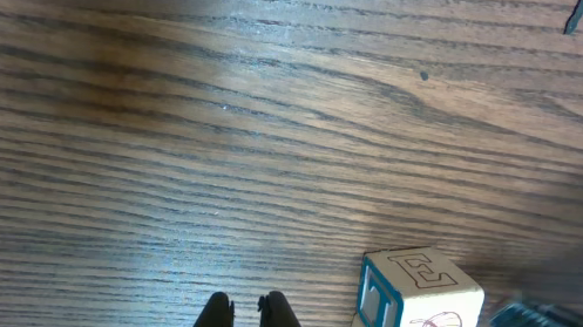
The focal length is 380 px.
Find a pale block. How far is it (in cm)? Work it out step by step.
Position in the image: (419, 295)
Opposite edges: (358, 311), (483, 300)
Apparent size = sqrt((483 - 358)**2 + (311 - 300)**2) = 125 px
Physical size ~ 4.5 cm
Distance from the camera = focal length * physical size / apparent size = 380 * 4.5 / 125 = 13.7 cm
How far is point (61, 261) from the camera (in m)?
0.132
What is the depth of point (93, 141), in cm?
11.9
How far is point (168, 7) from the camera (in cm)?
10.9
